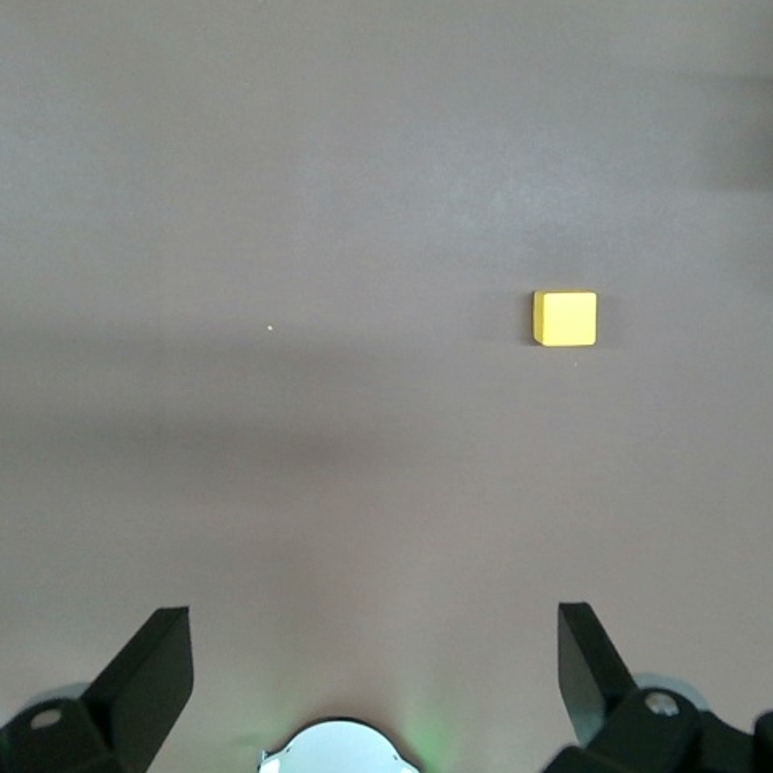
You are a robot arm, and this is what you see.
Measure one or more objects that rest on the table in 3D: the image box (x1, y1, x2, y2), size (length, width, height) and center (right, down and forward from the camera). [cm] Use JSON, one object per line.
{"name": "yellow cube", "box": [533, 290, 597, 346], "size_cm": [5.5, 4.9, 4.5], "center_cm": [17.2, -6.9, 60.3]}

